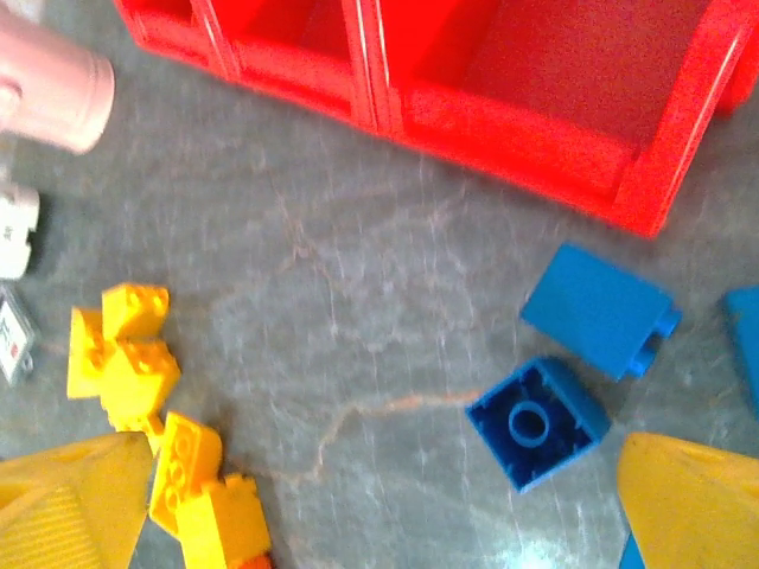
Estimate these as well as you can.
**Question:** How far do I need to slide sideways to line up with the blue brick located at (x=540, y=421) in inches?
**Answer:** right 2.1

**Question:** how far forward must the claw go to be level with the blue brick located at (x=540, y=421)
Measure in inches.
**Answer:** 2.1

